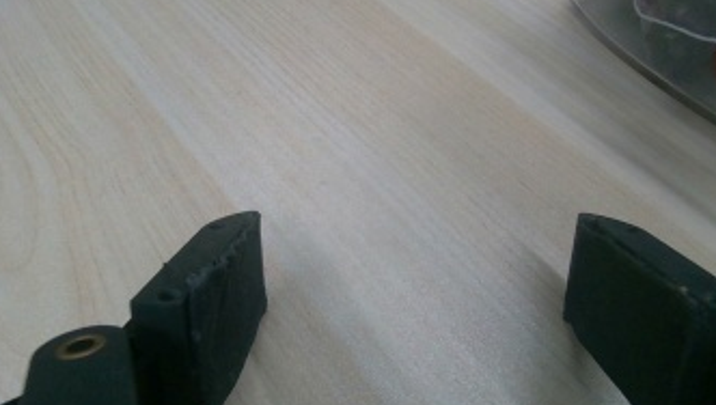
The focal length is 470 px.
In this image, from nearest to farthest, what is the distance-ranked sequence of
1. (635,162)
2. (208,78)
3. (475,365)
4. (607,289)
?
(607,289), (475,365), (635,162), (208,78)

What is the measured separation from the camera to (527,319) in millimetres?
101

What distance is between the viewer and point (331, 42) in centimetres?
14.9

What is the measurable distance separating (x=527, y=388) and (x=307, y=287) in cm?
5.2

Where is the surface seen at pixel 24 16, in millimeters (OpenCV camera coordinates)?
(-111, -62, 160)

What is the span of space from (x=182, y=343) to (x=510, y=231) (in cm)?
8.0

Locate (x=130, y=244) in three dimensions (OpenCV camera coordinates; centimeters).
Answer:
(-5.5, 1.0, 11.4)

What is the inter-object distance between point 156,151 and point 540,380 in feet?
0.362

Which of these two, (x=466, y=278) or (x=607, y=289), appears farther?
(x=466, y=278)

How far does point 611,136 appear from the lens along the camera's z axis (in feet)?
0.416

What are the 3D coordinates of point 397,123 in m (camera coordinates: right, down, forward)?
(0.011, -0.022, 0.131)

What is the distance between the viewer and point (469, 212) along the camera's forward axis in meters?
0.116

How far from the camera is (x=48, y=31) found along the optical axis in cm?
15.6

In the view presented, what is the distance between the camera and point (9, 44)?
15.3cm

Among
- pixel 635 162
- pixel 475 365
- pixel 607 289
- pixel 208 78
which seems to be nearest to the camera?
pixel 607 289

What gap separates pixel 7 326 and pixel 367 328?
0.079m

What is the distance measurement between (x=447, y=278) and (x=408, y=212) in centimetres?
2.0

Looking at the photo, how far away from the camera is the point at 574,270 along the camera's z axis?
0.278 feet

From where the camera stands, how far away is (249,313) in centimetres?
8.1

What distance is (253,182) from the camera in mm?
122

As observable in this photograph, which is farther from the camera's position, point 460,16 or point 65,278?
point 460,16

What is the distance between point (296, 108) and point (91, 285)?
6.9 centimetres
